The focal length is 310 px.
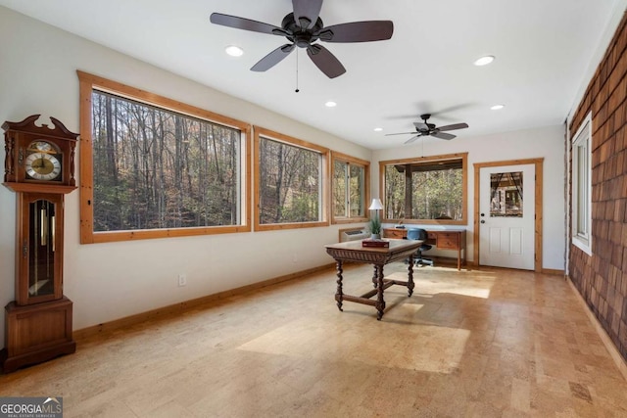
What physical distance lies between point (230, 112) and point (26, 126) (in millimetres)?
2147

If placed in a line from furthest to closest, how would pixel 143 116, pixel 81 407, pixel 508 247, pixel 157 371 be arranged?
pixel 508 247
pixel 143 116
pixel 157 371
pixel 81 407

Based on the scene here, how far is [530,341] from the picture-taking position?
2.59 m

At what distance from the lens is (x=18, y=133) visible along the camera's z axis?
2.16m

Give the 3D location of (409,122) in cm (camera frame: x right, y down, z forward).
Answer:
(162, -145, 513)

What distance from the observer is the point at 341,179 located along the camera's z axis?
6.45m

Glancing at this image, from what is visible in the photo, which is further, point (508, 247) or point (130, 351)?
point (508, 247)

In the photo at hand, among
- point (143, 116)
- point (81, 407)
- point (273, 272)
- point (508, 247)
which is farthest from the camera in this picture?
point (508, 247)

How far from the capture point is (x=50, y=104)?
2.51 m

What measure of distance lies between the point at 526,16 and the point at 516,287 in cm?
356

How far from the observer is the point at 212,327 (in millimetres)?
2895

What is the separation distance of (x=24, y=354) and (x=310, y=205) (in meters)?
4.11

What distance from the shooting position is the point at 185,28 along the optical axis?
254 cm

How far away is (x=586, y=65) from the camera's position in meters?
3.09

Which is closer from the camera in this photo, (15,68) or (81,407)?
(81,407)

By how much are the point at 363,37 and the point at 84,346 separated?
3219mm

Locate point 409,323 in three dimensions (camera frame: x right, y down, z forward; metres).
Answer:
(0.94, 1.12, 2.99)

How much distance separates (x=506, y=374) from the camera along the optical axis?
207 cm

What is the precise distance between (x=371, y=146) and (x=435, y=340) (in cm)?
508

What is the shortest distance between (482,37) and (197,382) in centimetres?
347

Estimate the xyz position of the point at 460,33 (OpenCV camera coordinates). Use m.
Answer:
(1.24, -1.48, 2.57)

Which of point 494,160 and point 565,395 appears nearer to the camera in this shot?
point 565,395

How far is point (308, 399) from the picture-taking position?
180cm
